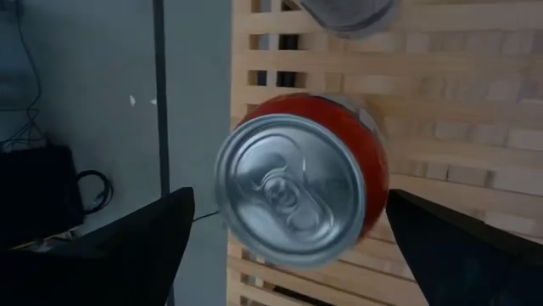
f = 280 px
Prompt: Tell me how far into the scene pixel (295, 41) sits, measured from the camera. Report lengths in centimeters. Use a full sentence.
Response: In camera coordinates, pixel (295, 41) has a depth of 20.2 centimeters.

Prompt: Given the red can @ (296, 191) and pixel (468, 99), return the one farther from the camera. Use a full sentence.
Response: Between the red can @ (296, 191) and pixel (468, 99), the one lying at greater depth is pixel (468, 99).

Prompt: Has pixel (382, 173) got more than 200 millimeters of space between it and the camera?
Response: nope

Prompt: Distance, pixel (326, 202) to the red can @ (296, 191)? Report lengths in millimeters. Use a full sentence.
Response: Pixel (326, 202) and the red can @ (296, 191) are 10 millimeters apart.

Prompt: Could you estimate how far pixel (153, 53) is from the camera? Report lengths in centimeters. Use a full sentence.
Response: Looking through the camera, pixel (153, 53) is about 149.2 centimeters away.

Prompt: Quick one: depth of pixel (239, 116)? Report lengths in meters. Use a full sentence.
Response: Pixel (239, 116) sits 0.233 meters from the camera.

